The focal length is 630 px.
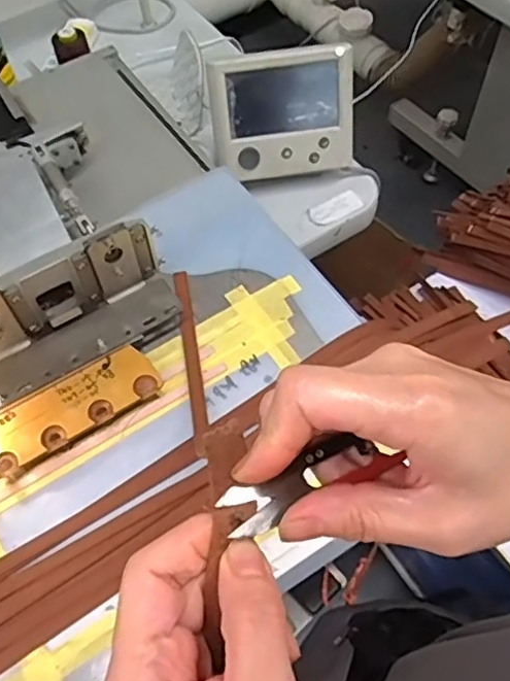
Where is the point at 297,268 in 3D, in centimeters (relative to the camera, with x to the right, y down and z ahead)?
(4.9, -8.4, 73.7)

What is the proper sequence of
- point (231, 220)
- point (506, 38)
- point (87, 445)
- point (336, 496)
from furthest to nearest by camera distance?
point (506, 38) > point (231, 220) > point (87, 445) > point (336, 496)

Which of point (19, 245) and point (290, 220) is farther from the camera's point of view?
point (290, 220)

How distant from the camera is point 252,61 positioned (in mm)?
852

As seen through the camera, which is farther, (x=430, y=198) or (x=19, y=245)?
(x=430, y=198)

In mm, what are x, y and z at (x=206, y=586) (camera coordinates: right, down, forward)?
(-17, 84, 215)

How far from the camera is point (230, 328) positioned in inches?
27.42

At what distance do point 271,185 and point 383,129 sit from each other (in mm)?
1246

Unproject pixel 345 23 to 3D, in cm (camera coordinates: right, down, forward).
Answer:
(29.0, -101.7, 204.8)

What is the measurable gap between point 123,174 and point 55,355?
11.22 inches

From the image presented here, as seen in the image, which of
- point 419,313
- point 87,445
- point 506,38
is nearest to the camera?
point 87,445

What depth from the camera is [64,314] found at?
2.209 feet

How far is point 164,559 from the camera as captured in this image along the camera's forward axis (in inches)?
8.11

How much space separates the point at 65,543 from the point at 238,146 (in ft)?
1.93

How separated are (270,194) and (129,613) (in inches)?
31.34

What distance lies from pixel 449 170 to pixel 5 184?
156.6 centimetres

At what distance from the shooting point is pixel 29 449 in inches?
23.66

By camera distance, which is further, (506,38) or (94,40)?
(506,38)

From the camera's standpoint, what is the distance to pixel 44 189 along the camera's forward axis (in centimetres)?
67.5

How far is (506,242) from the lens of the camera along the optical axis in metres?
1.07

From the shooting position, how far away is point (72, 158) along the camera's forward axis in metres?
0.78

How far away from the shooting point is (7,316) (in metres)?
0.62

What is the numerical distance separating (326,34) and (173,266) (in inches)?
65.48
